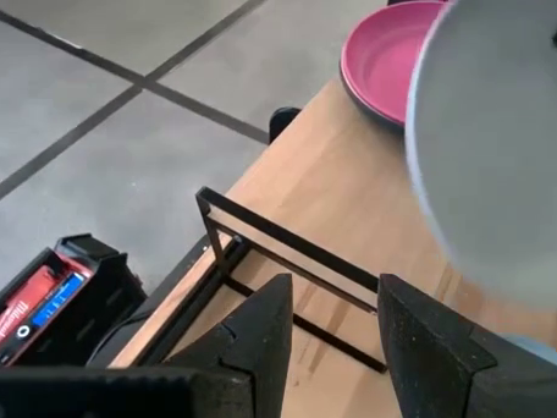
Operator: Aligning with the held plate at <528, 147>. Lateral correction? Vertical correction? No need to be exact. Spell it out.
Robot: Right thirteen centimetres / up two centimetres.
Operator: Quick check: fingertips to the held plate at <528, 147>, along the approach axis, how far? No need to be exact. Spell it out.
Robot: Fifteen centimetres.
